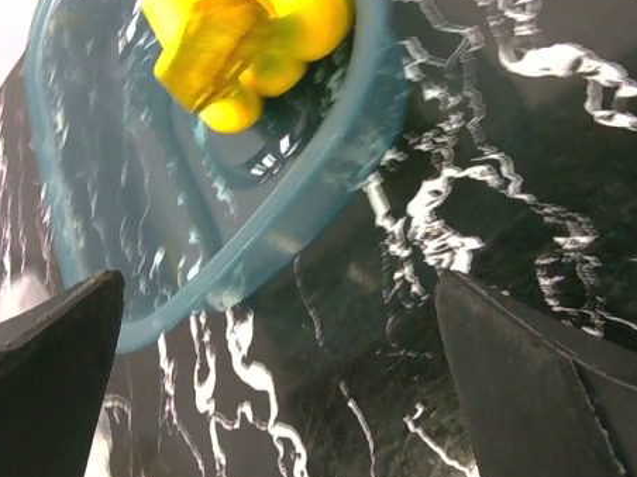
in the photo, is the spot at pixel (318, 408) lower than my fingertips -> yes
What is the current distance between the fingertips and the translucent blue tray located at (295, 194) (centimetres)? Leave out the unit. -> 7.3
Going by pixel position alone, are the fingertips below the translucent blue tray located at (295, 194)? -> yes
